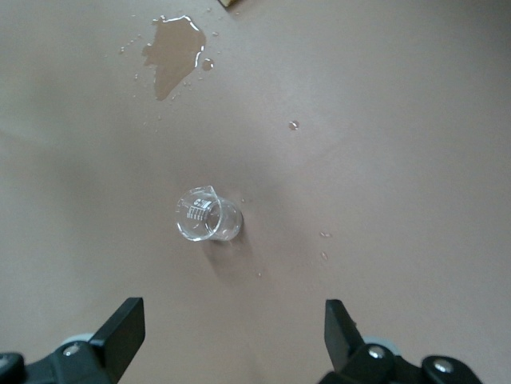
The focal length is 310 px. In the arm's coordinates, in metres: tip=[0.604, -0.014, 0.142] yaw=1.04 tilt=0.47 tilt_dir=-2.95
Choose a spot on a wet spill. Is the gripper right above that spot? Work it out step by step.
Wet spill: pixel (176, 51)
Where the gripper would land: (294, 287)
Error right in the image ≈ -0.151 m
Error up in the image ≈ 0.305 m
Image right, in the arm's axes = (cos(yaw), sin(yaw)) = (cos(1.04), sin(1.04)) = (0.506, 0.862)
Image up, in the arm's axes = (-sin(yaw), cos(yaw)) = (-0.862, 0.506)
Move = error right · image right + error up · image up = -0.151 · (0.506, 0.862) + 0.305 · (-0.862, 0.506) = (-0.339, 0.024) m
Target = tip + move = (0.604, -0.014) + (-0.339, 0.024) = (0.265, 0.010) m
Length of the move = √((-0.339)² + 0.024²) = 0.340 m
Lined up (within 0.02 m)? 0.340 ≥ 0.02, so no
